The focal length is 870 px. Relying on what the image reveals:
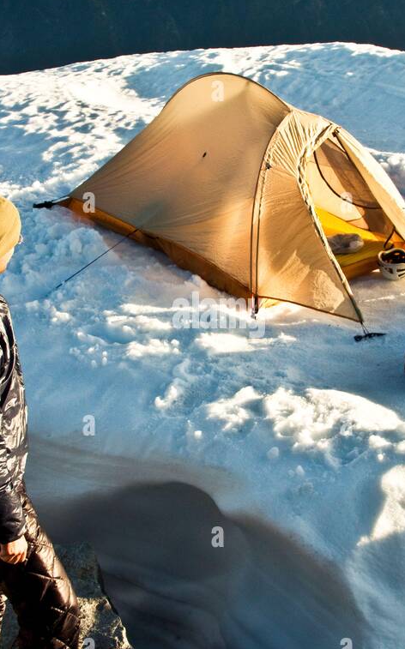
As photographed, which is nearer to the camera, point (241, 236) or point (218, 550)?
point (218, 550)

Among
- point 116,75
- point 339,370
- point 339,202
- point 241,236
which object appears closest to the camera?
point 339,370

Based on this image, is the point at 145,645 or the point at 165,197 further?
the point at 165,197

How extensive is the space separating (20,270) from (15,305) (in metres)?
0.58

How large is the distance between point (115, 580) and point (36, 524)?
2017mm

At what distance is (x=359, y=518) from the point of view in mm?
4306

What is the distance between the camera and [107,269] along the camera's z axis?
7.23m

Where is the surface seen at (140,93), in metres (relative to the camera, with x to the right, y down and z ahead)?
(-0.95, -3.53, 13.37)

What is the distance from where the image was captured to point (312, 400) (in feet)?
17.2

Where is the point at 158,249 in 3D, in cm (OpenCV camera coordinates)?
(-38, -65, 755)

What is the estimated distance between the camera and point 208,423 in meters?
5.11

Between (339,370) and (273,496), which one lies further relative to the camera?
(339,370)

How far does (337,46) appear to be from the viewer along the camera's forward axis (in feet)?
48.4

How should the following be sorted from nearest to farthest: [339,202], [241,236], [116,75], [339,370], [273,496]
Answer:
[273,496] < [339,370] < [241,236] < [339,202] < [116,75]

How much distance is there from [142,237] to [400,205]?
7.56 ft

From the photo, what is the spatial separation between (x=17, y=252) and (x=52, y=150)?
2.88 m

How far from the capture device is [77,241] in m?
7.50

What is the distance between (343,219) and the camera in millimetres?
8361

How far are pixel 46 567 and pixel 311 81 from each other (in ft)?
37.2

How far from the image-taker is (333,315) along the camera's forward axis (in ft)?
22.0

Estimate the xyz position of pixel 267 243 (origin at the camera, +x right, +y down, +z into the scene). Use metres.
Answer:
(0.52, -0.65, 6.92)

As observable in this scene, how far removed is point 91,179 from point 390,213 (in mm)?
2773

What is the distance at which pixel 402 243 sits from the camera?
7814 millimetres
